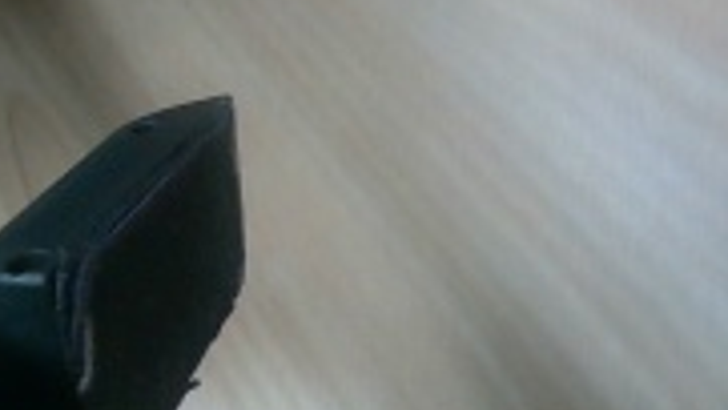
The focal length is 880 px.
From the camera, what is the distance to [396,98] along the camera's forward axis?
204mm

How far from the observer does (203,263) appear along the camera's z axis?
8.7 centimetres

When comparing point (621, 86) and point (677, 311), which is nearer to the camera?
point (677, 311)

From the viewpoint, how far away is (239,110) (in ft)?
0.702

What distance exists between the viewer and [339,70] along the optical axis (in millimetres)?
212

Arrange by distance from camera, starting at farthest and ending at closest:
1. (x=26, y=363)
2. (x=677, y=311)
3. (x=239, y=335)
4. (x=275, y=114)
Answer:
(x=275, y=114), (x=239, y=335), (x=677, y=311), (x=26, y=363)

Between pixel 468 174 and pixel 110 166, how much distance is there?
117mm

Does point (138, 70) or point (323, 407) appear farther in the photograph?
point (138, 70)

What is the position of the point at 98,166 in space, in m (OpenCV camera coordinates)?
(-0.023, -0.004, 0.082)

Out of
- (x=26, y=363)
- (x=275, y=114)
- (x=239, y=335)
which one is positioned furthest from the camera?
(x=275, y=114)

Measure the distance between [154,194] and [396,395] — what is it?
10.3 cm

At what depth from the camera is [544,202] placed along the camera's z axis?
18.2 centimetres

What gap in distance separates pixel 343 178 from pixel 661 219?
0.228ft

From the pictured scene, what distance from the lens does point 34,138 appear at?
225 mm

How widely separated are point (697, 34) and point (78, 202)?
6.22 inches

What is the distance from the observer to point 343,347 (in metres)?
0.179

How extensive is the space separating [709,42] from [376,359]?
10.2 cm

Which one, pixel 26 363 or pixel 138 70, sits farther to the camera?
pixel 138 70

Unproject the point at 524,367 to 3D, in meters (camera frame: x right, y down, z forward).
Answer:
(0.031, 0.031, 0.167)

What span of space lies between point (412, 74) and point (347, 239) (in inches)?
1.73

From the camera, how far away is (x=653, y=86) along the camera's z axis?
18.8 cm

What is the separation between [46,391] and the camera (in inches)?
2.73

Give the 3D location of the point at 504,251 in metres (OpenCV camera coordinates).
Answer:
(0.029, 0.009, 0.179)
